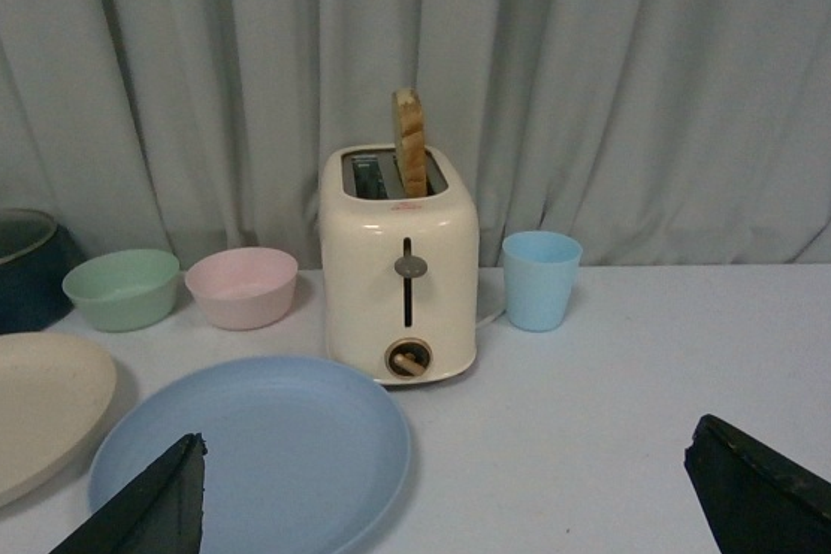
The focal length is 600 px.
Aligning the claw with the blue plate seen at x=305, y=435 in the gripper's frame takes 2.5 inches left and 10.2 inches down.
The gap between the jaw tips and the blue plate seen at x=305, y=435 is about 15.3 inches.
